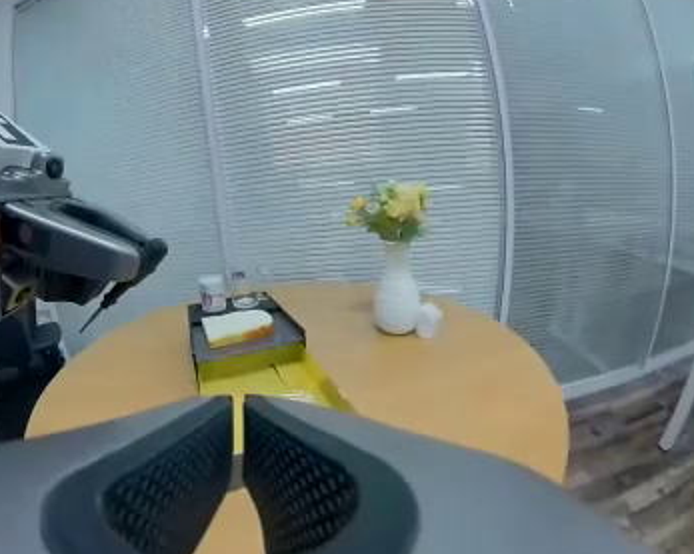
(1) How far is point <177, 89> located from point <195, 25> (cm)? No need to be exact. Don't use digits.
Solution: twenty-nine centimetres
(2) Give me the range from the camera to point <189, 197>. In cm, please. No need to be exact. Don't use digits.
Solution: one hundred six centimetres
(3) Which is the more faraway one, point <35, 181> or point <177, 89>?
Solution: point <177, 89>
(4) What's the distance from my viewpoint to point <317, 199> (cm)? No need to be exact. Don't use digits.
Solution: one hundred twelve centimetres
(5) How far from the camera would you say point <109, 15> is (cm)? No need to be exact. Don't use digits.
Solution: seventy-seven centimetres
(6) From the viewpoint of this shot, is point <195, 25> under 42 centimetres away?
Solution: nope
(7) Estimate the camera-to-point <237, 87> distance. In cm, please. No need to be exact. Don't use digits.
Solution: ninety-seven centimetres
